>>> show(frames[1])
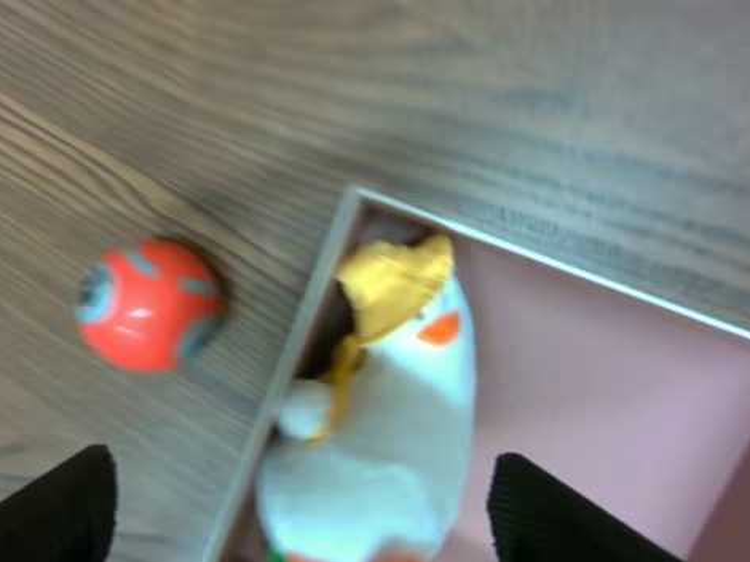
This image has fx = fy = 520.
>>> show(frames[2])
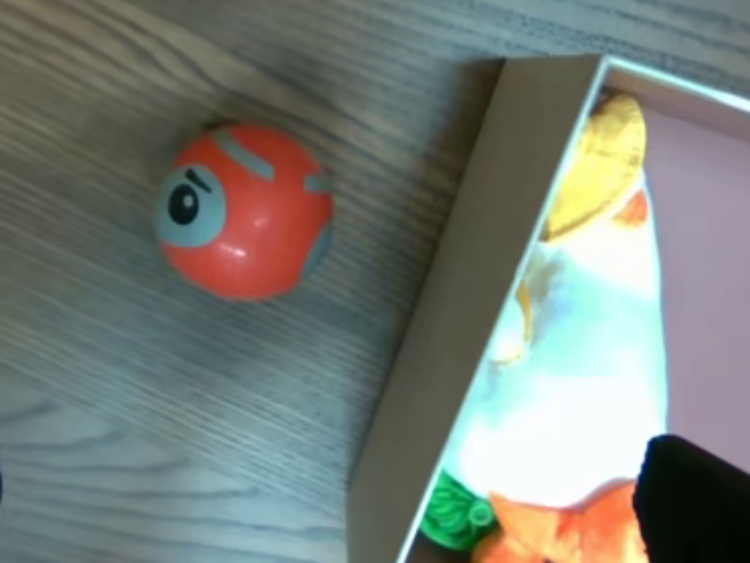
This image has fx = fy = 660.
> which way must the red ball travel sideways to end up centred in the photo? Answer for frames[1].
right
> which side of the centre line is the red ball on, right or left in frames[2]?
left
